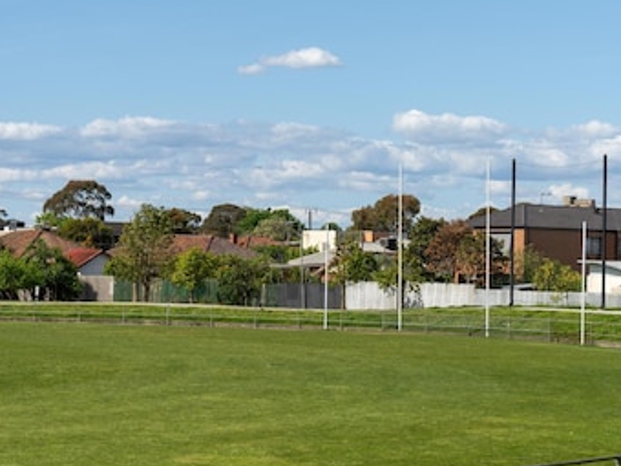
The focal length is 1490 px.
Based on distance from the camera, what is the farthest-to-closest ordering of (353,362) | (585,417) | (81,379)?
1. (353,362)
2. (81,379)
3. (585,417)

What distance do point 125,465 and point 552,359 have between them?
39.5 meters

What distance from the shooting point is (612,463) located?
116 feet

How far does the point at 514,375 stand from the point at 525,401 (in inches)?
395

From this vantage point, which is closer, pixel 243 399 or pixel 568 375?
pixel 243 399

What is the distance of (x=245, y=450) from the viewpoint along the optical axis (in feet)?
117

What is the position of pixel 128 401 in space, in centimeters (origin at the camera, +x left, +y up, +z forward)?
(561, -518, 4615)

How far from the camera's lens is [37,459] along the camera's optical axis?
3355 centimetres

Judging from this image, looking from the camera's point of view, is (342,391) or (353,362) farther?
(353,362)

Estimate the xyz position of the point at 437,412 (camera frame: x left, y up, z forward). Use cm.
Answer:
(-380, -535, 4468)

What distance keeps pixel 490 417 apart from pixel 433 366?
1830 cm

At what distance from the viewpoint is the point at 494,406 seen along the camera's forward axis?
46.7m

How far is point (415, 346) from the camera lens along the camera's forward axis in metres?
76.1

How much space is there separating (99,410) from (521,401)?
1407 cm

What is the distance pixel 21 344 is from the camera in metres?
70.3

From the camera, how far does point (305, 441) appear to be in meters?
37.2

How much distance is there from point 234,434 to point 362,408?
24.3 ft

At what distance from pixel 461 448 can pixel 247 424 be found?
262 inches

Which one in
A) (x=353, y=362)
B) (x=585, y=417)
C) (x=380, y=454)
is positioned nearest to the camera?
(x=380, y=454)

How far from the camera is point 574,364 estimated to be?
217 feet

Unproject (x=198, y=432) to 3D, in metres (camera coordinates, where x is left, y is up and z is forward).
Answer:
(2.92, -5.17, 38.87)

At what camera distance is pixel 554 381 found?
5684 cm
